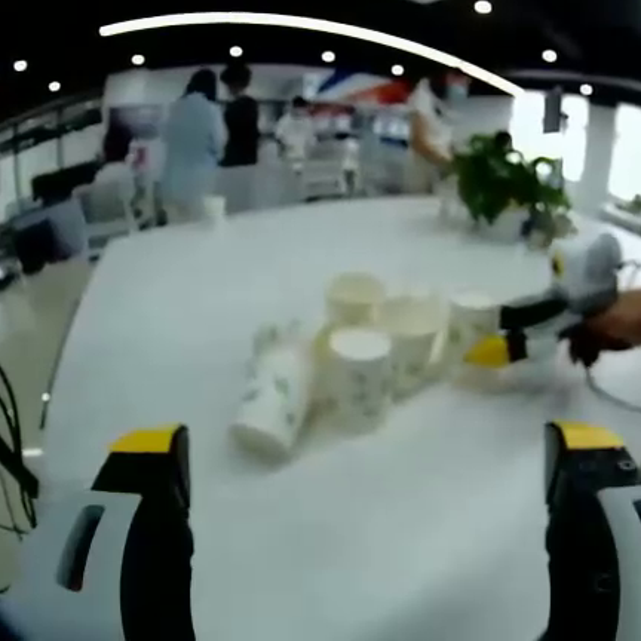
Quick check: is the paper cup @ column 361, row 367 too wide for fingers that open to 3 cm? (yes/no) Yes.
From the camera's point of view, does the potted plant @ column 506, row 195 need to move closer or farther to get to the paper cup? Closer.
Looking from the paper cup in the image, is the potted plant up or down? Up.
To reach the potted plant, which way would the paper cup need to slide across the image, right or left? Right.
